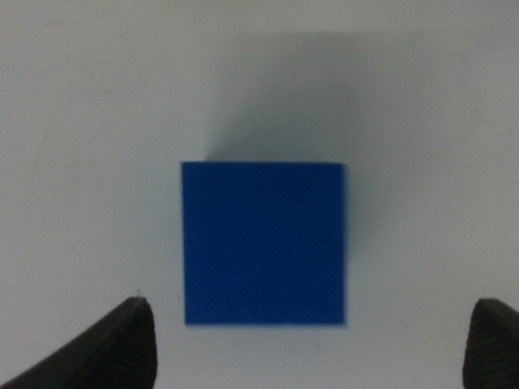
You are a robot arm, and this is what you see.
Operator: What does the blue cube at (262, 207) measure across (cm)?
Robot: 4.8 cm
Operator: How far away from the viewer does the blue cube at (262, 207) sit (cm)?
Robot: 15.1 cm
